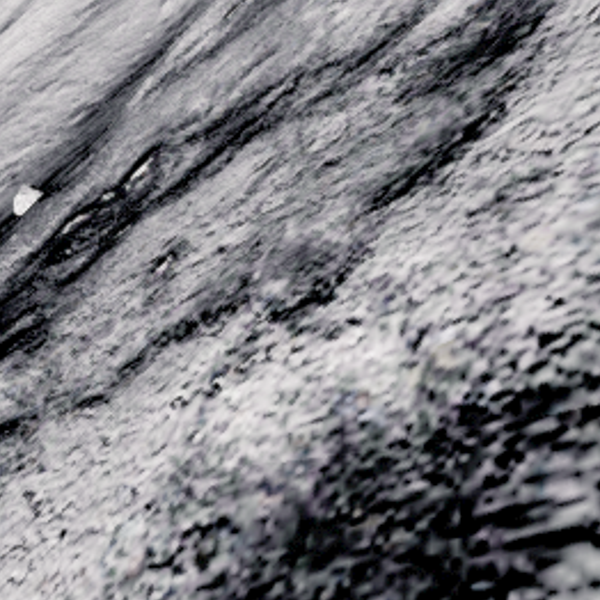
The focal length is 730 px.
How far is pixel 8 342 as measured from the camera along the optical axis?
3573 millimetres

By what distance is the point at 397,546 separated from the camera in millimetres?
1419

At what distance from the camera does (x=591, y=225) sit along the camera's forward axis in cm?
171

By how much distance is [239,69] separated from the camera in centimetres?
476

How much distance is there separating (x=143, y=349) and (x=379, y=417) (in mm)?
1167

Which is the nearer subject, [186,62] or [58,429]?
[58,429]

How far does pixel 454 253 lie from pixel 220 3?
5.71m

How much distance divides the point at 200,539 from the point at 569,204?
1.13 meters

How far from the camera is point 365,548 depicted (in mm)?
1456

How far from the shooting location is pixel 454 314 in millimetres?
1767

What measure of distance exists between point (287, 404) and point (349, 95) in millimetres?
1662

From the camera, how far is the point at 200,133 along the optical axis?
4.44 meters

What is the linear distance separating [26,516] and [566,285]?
165 cm

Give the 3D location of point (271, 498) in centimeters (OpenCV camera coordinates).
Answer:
(-8, 45, 171)

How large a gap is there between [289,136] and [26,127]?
118ft

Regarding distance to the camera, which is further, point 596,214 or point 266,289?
point 266,289

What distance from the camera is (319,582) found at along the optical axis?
1450 mm

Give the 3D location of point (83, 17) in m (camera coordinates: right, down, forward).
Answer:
(-13.94, -18.14, 45.00)

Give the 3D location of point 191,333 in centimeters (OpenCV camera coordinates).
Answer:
(-38, 11, 246)

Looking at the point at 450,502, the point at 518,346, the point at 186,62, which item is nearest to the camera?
the point at 450,502

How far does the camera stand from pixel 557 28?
7.99 ft

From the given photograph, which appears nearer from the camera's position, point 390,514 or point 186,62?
point 390,514

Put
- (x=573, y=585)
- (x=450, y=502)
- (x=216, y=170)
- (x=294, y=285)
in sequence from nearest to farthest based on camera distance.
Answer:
(x=573, y=585), (x=450, y=502), (x=294, y=285), (x=216, y=170)
